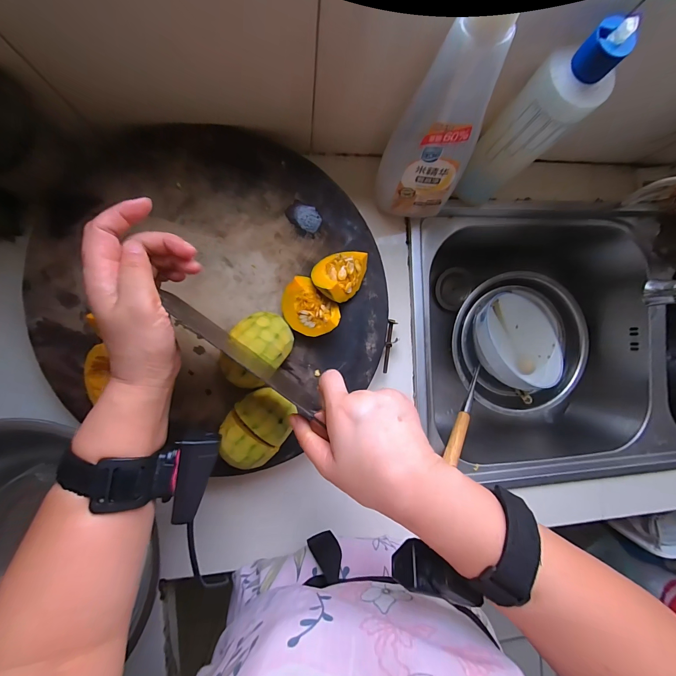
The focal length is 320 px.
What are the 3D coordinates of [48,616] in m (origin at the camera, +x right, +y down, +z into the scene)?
(-0.170, 0.164, 0.188)

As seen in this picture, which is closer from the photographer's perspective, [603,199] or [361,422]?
[361,422]

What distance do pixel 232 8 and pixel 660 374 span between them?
2.564 feet

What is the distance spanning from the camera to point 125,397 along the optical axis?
23.2 centimetres

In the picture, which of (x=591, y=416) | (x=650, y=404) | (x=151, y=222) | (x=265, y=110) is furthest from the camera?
(x=591, y=416)

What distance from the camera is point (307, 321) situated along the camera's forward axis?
14.20 inches

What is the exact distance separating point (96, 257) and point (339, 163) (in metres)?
0.334

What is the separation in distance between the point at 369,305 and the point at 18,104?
1.277 feet

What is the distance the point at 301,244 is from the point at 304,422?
222 millimetres

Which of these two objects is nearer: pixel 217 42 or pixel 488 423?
pixel 217 42

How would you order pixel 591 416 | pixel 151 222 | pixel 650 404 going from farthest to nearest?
pixel 591 416
pixel 650 404
pixel 151 222

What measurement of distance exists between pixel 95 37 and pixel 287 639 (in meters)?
0.539

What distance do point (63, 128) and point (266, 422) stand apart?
1.197 feet

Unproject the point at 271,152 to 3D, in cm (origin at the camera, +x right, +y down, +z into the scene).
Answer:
(-7.8, -21.7, 38.5)

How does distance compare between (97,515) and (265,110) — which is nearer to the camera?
(97,515)

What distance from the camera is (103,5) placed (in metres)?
0.311

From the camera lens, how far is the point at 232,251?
38.2 cm

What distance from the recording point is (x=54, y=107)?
0.328m

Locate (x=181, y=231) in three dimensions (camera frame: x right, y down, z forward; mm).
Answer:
(-176, -119, 369)

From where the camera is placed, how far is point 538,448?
639 mm

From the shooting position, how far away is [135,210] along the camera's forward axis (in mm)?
246

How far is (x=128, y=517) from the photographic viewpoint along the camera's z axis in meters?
0.229

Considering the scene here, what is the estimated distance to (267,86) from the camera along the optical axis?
0.436 metres
